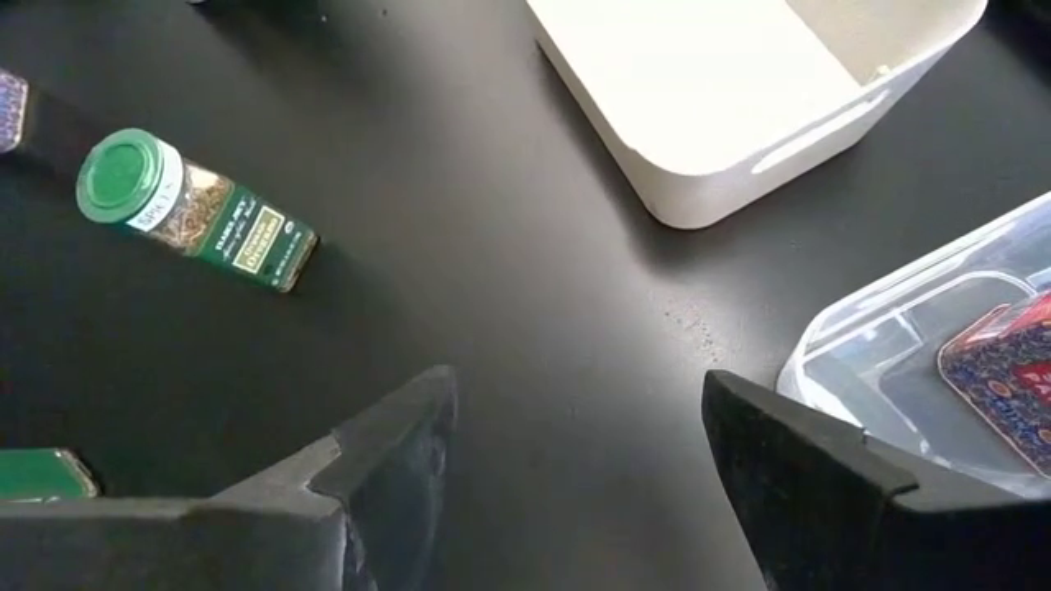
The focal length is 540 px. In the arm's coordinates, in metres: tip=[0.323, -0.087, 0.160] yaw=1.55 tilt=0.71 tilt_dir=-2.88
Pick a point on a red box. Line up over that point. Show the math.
Red box: pixel (1005, 365)
Where the gripper would land: (633, 439)
Error right in the picture ≈ 0.140 m
Error up in the picture ≈ 0.022 m
Picture right, in the arm's axes = (cos(yaw), sin(yaw)) = (cos(1.55), sin(1.55)) = (0.021, 1.000)
Picture up, in the arm's axes = (-sin(yaw), cos(yaw)) = (-1.000, 0.021)
Move = error right × picture right + error up × picture up = 0.140 × (0.021, 1.000) + 0.022 × (-1.000, 0.021) = (-0.019, 0.140) m
Target = tip + move = (0.323, -0.087) + (-0.019, 0.140) = (0.304, 0.053) m
Distance to move = √((-0.019)² + 0.140²) = 0.141 m
Lined up already (within 0.02 m)? 0.141 ≥ 0.02, so no
